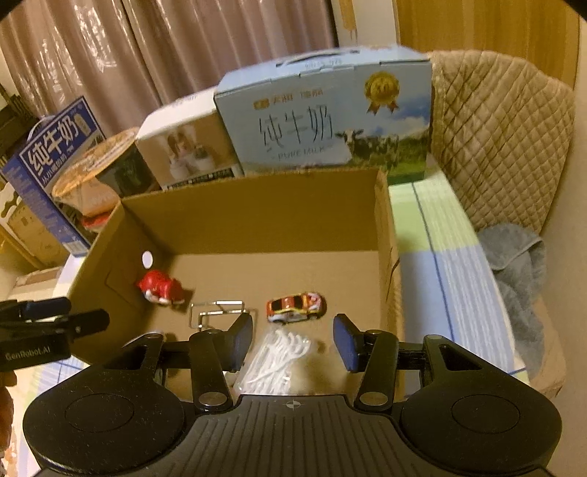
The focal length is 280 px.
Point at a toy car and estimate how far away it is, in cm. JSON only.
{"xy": [295, 306], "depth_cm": 29.6}
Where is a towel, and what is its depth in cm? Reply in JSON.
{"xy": [520, 271], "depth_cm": 47.6}
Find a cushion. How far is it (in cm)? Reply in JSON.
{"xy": [495, 147], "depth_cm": 40.3}
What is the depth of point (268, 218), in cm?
31.6
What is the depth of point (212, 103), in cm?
30.9
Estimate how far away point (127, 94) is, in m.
1.07
